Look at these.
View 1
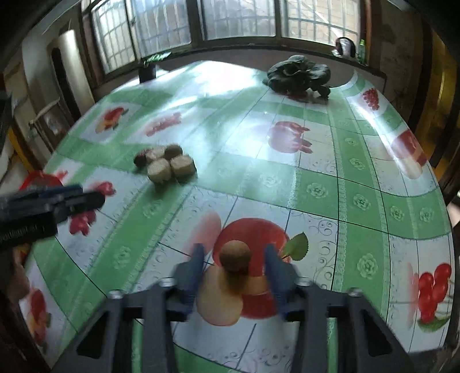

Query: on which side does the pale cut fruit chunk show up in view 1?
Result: left
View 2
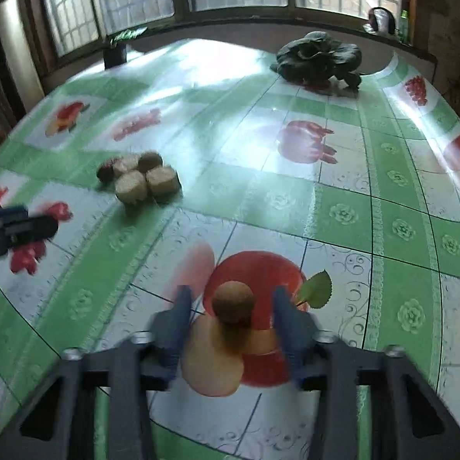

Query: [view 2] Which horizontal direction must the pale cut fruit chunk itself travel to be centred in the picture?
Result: right
